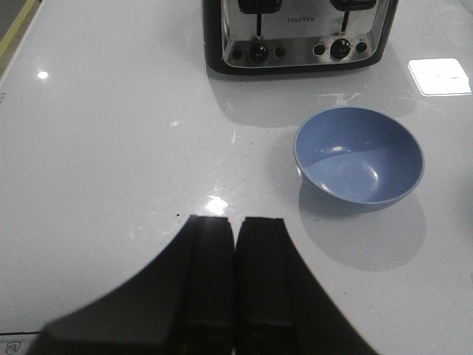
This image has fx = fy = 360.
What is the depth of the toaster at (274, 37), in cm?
50.0
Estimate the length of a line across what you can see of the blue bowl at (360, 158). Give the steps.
Real size: about 13.3 cm
Edges: (299, 128), (417, 184)
Size in the image = sqrt((417 - 299)^2 + (184 - 128)^2) = 131 px
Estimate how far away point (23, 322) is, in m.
0.34
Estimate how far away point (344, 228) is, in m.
0.40
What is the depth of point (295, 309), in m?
0.07
